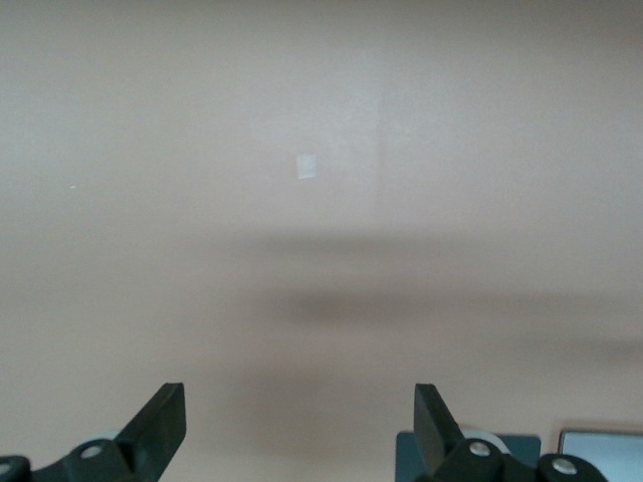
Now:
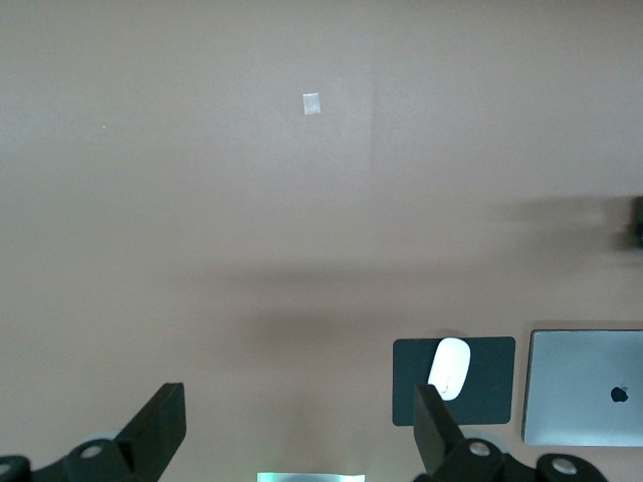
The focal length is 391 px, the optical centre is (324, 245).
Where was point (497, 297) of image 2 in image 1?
[521, 391]
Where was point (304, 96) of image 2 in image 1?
[299, 159]
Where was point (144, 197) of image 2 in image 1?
[118, 266]
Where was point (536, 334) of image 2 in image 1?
[566, 436]
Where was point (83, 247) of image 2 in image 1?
[53, 317]
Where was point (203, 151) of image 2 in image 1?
[183, 217]
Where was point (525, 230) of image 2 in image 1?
[557, 316]
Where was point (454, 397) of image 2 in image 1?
out of view
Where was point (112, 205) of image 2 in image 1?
[83, 273]
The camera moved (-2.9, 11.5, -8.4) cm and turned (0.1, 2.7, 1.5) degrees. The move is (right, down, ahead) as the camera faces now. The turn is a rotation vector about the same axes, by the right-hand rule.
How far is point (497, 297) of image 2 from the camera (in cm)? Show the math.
In image 1: (521, 391)
Lens distortion: small
Without the rotation = (521, 391) rotated by (-0.1, -2.7, -1.5) degrees = (502, 384)
Parallax in y = 384 - 297 = 87 px
Pixels from centre = 384 - 245 = 139 px
Depth = (focal length · move down - pixels from centre · move ahead) / parallax = (391 · 11.5 - 139 · (-8.4)) / 87 = (4496.5 - (-1167.6)) / 87 = 5664.1 / 87 = 65.1 cm
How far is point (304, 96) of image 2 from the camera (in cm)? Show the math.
In image 1: (299, 159)
Lens distortion: small
Without the rotation = (299, 159) rotated by (-0.1, -2.7, -1.5) degrees = (278, 160)
Parallax in y = 160 - 96 = 64 px
Pixels from centre = 160 - 245 = -85 px
Depth = (focal length · move down - pixels from centre · move ahead) / parallax = (391 · 11.5 - (-85) · (-8.4)) / 64 = (4496.5 - 714) / 64 = 3782.5 / 64 = 59.1 cm
